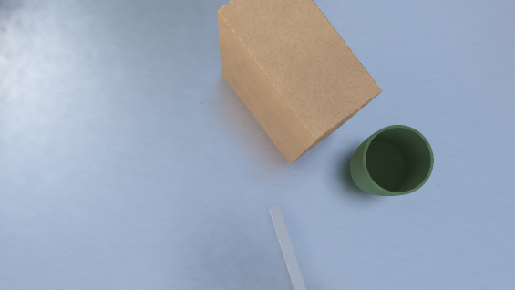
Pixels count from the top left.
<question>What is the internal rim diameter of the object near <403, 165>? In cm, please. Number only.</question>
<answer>5.8</answer>
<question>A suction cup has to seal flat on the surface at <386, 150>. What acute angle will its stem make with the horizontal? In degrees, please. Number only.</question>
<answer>90</answer>
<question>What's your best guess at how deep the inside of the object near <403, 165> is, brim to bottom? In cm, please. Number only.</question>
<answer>6.6</answer>
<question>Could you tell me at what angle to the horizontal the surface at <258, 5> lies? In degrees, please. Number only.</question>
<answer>0</answer>
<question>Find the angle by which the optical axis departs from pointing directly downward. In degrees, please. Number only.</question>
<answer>8</answer>
